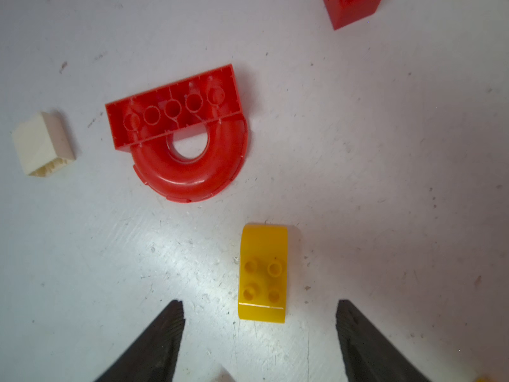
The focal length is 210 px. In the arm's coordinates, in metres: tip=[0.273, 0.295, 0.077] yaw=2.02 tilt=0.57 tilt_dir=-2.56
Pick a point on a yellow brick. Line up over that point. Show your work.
Yellow brick: pixel (262, 274)
Where the gripper would land: (265, 280)
Gap right in the picture: about -0.002 m
Gap up in the picture: about 0.003 m
Picture right, in the arm's axes = (cos(yaw), sin(yaw)) = (cos(2.02), sin(2.02)) = (-0.434, 0.901)
Picture up, in the arm's axes = (-sin(yaw), cos(yaw)) = (-0.901, -0.434)
Move = gap right * picture right + gap up * picture up = -0.002 * (-0.434, 0.901) + 0.003 * (-0.901, -0.434) = (-0.002, -0.003) m
Goal = tip + move = (0.273, 0.295) + (-0.002, -0.003) = (0.271, 0.292) m
Distance to move = sqrt((-0.002)^2 + (-0.003)^2) = 0.004 m
Lined up before moving (within 0.02 m)? 0.004 < 0.02, so yes
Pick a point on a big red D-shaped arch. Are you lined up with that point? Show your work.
Big red D-shaped arch: pixel (178, 132)
Where the gripper would land: (265, 280)
Gap right in the picture: about -0.063 m
Gap up in the picture: about 0.095 m
Picture right, in the arm's axes = (cos(yaw), sin(yaw)) = (cos(2.02), sin(2.02)) = (-0.434, 0.901)
Picture up, in the arm's axes = (-sin(yaw), cos(yaw)) = (-0.901, -0.434)
Move = gap right * picture right + gap up * picture up = -0.063 * (-0.434, 0.901) + 0.095 * (-0.901, -0.434) = (-0.058, -0.098) m
Goal = tip + move = (0.273, 0.295) + (-0.058, -0.098) = (0.215, 0.197) m
Distance to move = sqrt((-0.058)^2 + (-0.098)^2) = 0.114 m
Lined up (within 0.02 m)? 0.114 >= 0.02, so no
